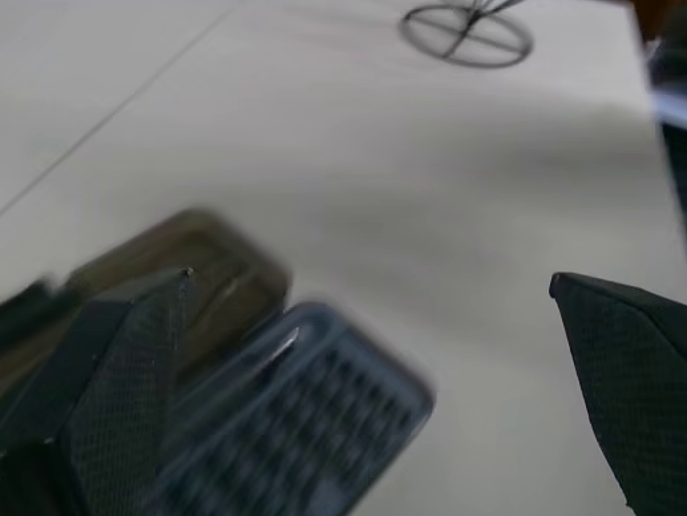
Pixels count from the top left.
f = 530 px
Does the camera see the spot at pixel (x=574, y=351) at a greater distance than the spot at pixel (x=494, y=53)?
no

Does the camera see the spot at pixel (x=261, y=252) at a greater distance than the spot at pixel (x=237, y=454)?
yes

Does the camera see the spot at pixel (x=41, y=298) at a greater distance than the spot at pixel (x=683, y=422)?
yes

